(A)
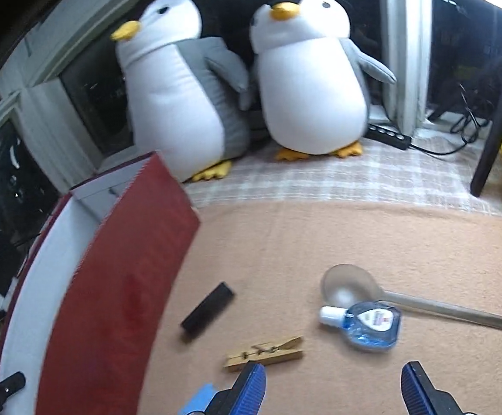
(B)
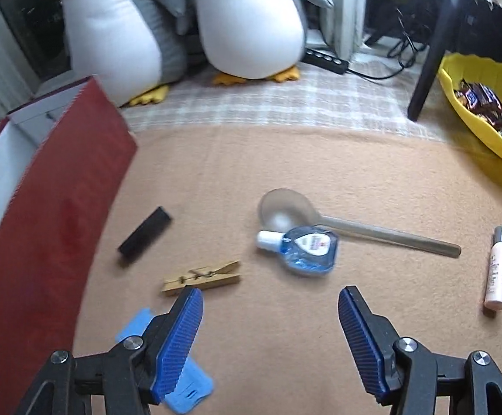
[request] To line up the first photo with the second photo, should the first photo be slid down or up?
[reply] up
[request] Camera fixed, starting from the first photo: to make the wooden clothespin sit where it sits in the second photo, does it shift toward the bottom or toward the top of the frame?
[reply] toward the top
